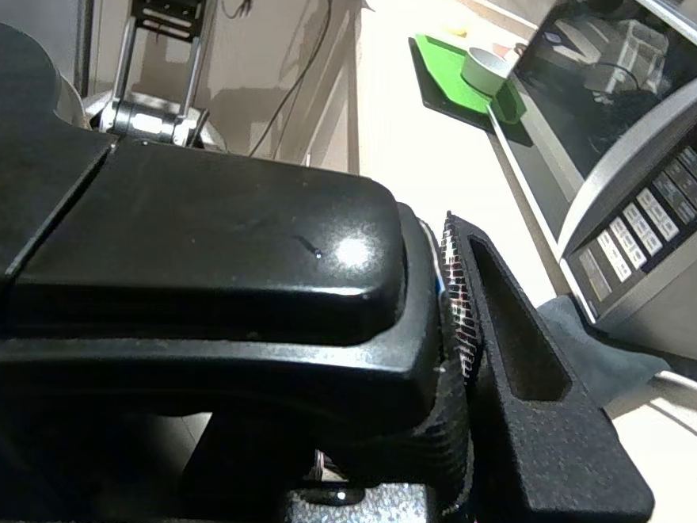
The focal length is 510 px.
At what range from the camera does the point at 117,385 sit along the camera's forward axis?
0.190 feet

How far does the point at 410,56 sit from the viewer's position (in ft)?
3.25

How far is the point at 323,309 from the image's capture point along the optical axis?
0.197 ft

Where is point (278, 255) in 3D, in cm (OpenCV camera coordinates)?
(-0.9, -0.1, 6.3)

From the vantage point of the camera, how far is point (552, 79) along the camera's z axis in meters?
0.72

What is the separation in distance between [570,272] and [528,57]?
395 millimetres

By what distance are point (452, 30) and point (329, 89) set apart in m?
0.34

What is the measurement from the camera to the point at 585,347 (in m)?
0.51

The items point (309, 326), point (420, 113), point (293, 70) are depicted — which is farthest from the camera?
point (293, 70)

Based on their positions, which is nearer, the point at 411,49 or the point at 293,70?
the point at 411,49

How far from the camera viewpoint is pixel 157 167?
0.07 meters

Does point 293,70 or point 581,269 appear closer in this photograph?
point 581,269

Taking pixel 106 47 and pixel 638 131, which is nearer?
pixel 638 131

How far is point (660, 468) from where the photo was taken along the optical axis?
48.6 cm

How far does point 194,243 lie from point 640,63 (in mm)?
644

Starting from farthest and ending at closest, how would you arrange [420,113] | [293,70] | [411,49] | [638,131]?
[293,70] → [411,49] → [420,113] → [638,131]

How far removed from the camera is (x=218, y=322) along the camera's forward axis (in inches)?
2.35

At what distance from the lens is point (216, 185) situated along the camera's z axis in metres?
0.07

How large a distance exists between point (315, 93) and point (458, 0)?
1.532 ft

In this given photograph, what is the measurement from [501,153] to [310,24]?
815 mm

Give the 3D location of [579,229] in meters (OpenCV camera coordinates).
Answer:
(0.252, -0.035, 0.562)

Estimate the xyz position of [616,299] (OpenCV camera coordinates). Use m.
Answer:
(0.266, 0.038, 0.511)

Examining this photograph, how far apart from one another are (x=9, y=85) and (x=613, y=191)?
1.825 feet
